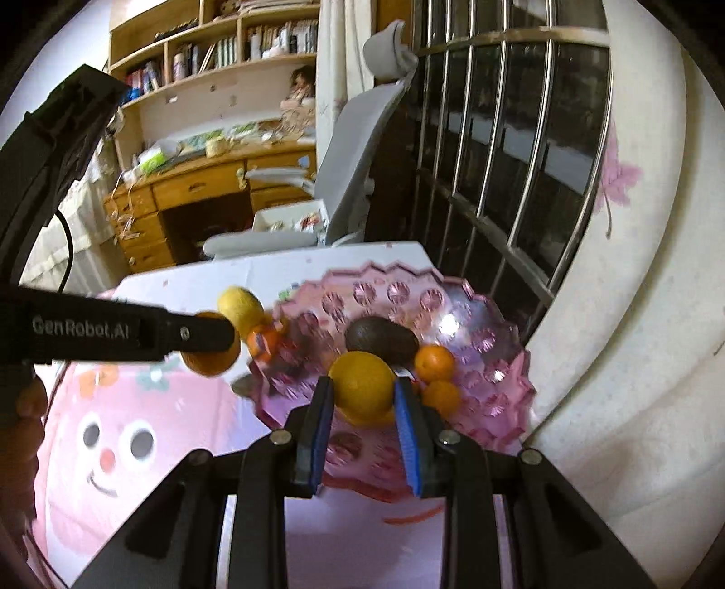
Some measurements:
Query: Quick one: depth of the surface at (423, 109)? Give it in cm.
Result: Approximately 61.7 centimetres.
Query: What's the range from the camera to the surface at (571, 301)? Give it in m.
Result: The depth is 0.169 metres.
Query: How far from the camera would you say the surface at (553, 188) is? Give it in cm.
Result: I'd estimate 30.9 centimetres.
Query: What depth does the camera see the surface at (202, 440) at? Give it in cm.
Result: Roughly 24.5 centimetres from the viewpoint.
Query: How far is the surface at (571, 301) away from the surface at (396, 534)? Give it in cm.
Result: I get 24.6 centimetres.
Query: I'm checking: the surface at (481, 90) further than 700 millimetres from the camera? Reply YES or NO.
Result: NO
